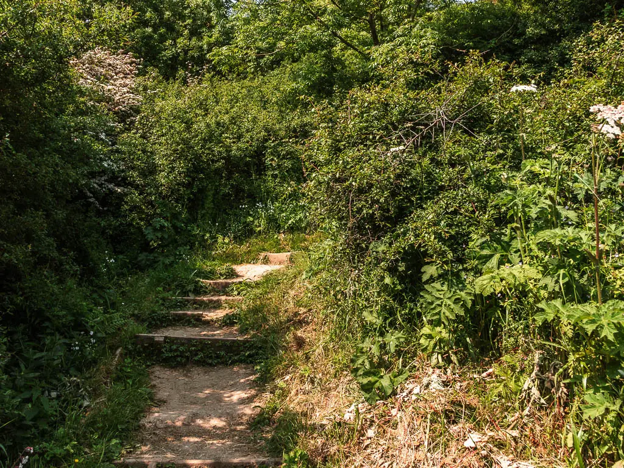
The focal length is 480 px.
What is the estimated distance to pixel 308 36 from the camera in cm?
997

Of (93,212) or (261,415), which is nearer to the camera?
(261,415)

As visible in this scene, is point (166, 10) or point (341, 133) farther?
point (166, 10)

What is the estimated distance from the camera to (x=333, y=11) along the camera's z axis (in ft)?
31.7

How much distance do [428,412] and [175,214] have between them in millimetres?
6163

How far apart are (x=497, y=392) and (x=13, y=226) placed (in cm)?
434

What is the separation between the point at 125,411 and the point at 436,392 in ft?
8.97

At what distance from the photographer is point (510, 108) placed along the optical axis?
172 inches

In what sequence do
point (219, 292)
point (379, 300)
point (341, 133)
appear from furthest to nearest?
point (219, 292) > point (341, 133) > point (379, 300)

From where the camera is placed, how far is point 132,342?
5.43 metres

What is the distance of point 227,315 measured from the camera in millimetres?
6070

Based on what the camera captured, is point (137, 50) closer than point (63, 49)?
No

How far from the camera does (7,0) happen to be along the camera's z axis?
4.95m

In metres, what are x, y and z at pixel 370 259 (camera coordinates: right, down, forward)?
(0.49, 0.22, 4.05)

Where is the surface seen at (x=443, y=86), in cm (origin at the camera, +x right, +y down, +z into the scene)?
(134, -150, 489)

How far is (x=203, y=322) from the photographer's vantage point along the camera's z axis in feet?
20.2

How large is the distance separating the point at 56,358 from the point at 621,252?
468cm

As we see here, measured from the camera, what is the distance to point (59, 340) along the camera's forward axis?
4590 millimetres

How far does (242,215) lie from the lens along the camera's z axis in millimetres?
8688

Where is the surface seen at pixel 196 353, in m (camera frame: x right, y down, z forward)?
(-1.33, 1.38, 5.53)

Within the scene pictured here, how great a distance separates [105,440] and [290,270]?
10.2ft

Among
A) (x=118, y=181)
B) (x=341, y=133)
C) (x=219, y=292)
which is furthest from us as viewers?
(x=118, y=181)

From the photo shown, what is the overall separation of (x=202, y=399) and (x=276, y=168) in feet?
17.5
